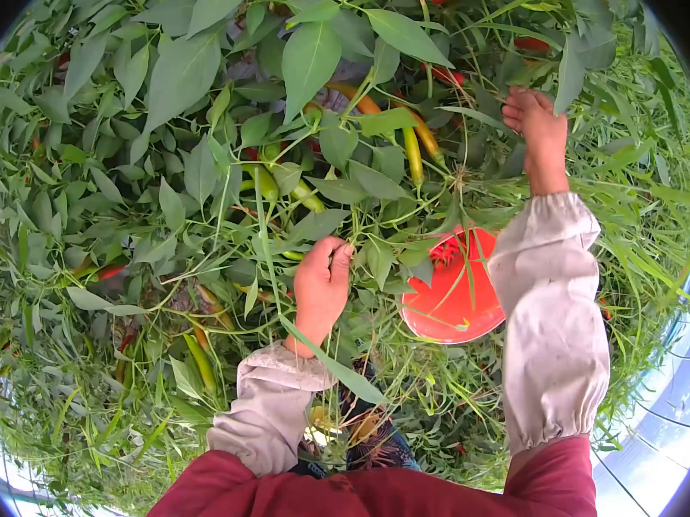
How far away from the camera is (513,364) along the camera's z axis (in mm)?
212

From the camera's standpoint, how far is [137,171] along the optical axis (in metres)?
0.269

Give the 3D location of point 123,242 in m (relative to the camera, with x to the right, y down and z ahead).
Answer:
(-0.407, -0.034, 0.362)

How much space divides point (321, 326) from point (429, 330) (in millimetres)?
361

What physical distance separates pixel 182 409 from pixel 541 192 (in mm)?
589

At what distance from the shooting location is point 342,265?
1.123 feet

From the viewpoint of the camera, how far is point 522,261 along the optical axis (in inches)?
9.20

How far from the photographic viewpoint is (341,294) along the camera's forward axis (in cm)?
33.4

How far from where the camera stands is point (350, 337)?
377mm

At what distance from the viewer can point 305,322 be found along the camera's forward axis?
33.8cm

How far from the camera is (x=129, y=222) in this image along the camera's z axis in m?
0.321

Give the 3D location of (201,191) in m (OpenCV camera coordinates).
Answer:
(-0.149, -0.071, 0.243)

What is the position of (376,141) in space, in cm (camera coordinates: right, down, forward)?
(4.3, -15.8, 33.1)

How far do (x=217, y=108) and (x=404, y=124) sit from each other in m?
0.227

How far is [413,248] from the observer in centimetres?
30.5
